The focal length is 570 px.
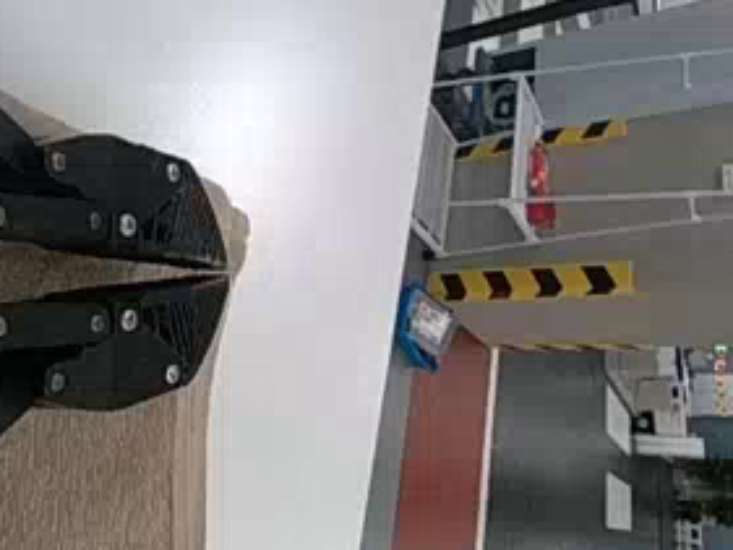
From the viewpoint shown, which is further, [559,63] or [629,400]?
[629,400]

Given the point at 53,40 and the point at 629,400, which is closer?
the point at 53,40

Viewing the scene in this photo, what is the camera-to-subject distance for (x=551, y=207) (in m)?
2.026

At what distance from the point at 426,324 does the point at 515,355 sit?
5.098 ft

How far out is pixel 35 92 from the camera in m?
0.219

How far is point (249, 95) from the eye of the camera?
31.5cm

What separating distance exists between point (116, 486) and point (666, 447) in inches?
355.85

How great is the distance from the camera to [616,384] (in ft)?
21.134

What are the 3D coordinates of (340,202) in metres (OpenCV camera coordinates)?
(-0.017, -0.049, 0.384)

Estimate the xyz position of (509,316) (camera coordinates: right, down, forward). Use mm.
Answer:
(608, 176, 2347)

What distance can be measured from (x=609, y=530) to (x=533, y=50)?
16.848ft

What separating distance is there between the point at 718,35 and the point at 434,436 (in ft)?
6.563

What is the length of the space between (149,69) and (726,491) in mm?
14616

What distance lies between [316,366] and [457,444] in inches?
95.01

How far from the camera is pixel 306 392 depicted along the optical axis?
0.344 meters

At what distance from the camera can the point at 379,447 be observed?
2.018 meters

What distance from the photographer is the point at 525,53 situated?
254.1 cm

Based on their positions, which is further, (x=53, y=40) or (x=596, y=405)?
(x=596, y=405)

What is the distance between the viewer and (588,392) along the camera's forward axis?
17.006 ft

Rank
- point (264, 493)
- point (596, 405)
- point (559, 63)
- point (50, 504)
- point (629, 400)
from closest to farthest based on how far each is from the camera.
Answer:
point (50, 504), point (264, 493), point (559, 63), point (596, 405), point (629, 400)

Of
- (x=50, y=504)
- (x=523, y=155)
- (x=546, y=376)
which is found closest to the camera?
(x=50, y=504)

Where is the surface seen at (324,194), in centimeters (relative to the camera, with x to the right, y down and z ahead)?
(-2.6, -5.2, 37.0)

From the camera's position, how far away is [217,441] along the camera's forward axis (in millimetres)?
285
